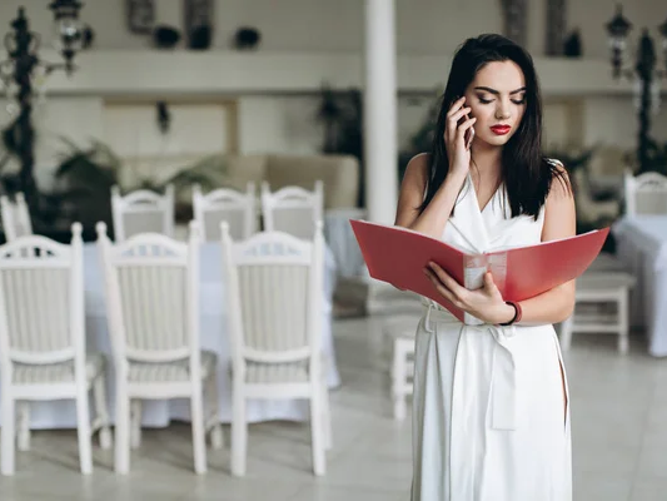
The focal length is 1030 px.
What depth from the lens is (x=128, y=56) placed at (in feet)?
34.3

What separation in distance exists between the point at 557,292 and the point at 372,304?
18.5 ft

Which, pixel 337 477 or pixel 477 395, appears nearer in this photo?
pixel 477 395

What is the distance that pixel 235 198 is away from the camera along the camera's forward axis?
22.1ft

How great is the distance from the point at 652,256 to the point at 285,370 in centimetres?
287

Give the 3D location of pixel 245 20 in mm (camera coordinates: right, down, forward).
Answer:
(-969, -2540, 11373)

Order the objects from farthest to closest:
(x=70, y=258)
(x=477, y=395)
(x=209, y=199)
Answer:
(x=209, y=199), (x=70, y=258), (x=477, y=395)

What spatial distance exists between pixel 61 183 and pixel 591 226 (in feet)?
15.7

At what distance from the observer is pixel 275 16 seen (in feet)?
37.7

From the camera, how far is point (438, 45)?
1199 cm

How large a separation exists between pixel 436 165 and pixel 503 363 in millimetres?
440

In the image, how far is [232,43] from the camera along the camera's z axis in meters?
11.3

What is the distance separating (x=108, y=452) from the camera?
183 inches

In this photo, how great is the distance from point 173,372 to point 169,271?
0.44 meters

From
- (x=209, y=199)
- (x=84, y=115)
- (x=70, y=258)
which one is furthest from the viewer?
(x=84, y=115)

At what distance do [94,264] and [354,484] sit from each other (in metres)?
2.04

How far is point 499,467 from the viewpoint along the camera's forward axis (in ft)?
7.02

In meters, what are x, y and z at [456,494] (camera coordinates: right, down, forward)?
(0.26, 0.51, 2.15)

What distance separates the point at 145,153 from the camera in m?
11.3

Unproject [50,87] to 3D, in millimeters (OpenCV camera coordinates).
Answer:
(-2804, -1619, 10216)

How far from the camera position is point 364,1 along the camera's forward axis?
7.85 metres

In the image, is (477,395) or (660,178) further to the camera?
(660,178)

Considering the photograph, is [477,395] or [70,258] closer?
[477,395]
